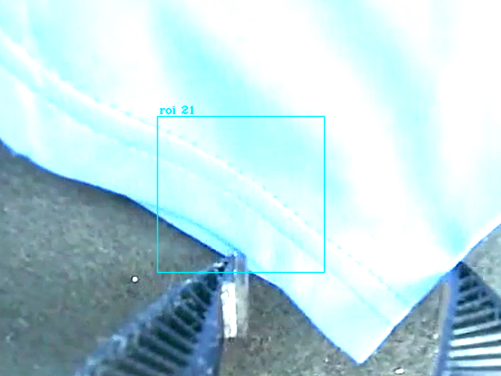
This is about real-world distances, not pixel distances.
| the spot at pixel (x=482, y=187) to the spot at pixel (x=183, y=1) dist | 78 mm |
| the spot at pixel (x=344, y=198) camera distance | 117 mm |
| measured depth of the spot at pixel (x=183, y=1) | 107 mm |
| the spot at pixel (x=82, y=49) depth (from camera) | 110 mm |
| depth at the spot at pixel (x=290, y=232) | 121 mm |
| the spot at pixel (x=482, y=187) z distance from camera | 115 mm |
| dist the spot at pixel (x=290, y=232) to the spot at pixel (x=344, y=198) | 15 mm |
